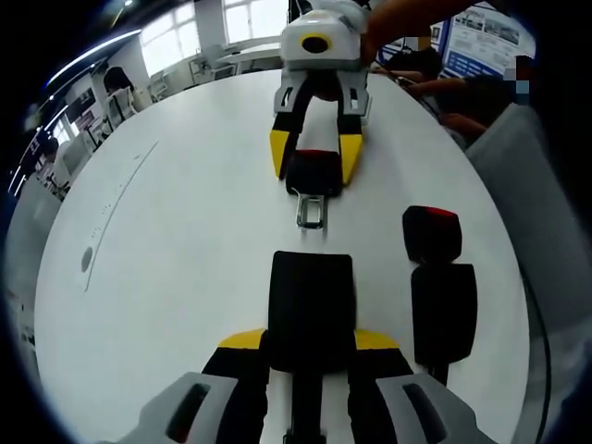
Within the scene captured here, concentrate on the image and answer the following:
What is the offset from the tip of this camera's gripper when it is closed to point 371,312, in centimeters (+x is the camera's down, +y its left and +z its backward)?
(-0.5, -4.4, -1.3)

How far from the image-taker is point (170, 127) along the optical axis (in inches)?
11.72

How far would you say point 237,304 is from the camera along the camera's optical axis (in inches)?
5.24

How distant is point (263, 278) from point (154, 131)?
456 millimetres

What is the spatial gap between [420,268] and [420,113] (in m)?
0.378

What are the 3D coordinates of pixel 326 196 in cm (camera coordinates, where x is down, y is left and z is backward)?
(-3.7, -1.9, -17.4)

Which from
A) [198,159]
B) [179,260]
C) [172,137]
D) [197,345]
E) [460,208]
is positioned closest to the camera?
[197,345]

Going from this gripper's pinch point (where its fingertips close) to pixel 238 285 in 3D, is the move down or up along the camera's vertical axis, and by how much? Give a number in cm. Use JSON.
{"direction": "up", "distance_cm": 2.2}

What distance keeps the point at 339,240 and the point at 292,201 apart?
0.188 feet

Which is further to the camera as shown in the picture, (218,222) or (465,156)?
(465,156)

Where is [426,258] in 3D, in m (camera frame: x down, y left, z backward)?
(0.016, -0.093, -0.129)

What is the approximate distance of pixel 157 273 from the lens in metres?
0.144

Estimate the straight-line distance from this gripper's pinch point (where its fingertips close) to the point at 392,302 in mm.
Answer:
65

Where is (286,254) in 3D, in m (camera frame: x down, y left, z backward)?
(0.010, 0.011, -0.116)

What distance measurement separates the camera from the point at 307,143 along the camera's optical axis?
0.735 feet

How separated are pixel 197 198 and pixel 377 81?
57.3cm

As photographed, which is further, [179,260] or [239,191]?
[239,191]

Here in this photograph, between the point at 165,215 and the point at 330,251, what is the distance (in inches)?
7.14

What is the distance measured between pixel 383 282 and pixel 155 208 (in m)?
0.252

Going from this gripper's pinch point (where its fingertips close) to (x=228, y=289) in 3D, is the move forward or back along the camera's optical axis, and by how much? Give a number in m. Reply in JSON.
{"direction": "forward", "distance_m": 0.023}

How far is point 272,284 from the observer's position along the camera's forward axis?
106 mm

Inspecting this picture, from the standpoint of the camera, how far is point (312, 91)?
0.179 m

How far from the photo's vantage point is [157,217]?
176mm

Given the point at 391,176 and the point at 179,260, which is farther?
the point at 391,176

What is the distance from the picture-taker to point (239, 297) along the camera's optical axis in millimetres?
136

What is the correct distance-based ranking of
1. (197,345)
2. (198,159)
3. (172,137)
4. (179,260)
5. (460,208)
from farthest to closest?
(172,137) → (198,159) → (460,208) → (179,260) → (197,345)

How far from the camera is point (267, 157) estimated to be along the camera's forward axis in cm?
21.2
